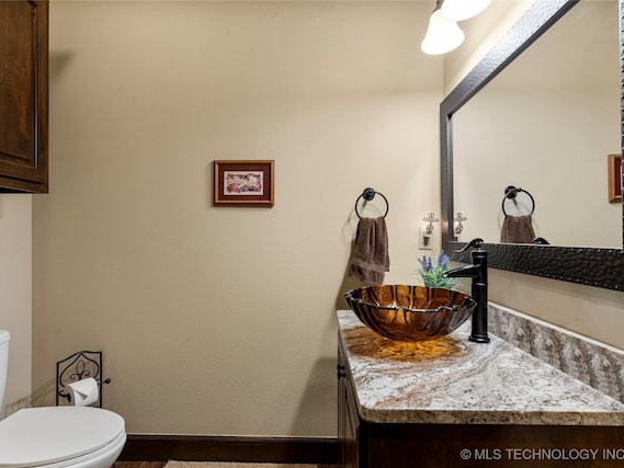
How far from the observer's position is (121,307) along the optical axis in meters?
1.83

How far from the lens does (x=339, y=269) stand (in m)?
1.81

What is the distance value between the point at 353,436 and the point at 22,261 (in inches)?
75.3

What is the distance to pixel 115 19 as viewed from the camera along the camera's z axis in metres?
1.83

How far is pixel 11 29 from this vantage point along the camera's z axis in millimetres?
1400

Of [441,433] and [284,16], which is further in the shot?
[284,16]

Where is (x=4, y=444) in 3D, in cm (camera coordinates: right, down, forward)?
(-109, 75, 121)

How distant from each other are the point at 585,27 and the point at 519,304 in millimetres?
806

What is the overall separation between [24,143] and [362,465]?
69.8 inches

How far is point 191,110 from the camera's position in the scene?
5.98 feet

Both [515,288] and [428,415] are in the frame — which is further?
[515,288]

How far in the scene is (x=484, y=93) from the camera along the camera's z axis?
1.36 metres

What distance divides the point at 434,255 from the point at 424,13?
1.28 m

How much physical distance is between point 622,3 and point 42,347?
8.71 ft

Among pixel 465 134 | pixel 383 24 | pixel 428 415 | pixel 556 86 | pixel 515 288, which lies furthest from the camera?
pixel 383 24

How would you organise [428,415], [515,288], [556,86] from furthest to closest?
[515,288] > [556,86] > [428,415]

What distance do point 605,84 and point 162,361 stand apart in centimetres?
208

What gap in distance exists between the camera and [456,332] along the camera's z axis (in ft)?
3.98

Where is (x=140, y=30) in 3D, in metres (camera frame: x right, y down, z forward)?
(-0.92, -1.10, 1.83)

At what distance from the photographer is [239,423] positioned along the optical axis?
182 centimetres

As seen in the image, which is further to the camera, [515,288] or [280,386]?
[280,386]

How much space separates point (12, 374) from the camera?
1750 mm

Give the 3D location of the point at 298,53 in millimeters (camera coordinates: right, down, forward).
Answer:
(-70, -961, 1809)
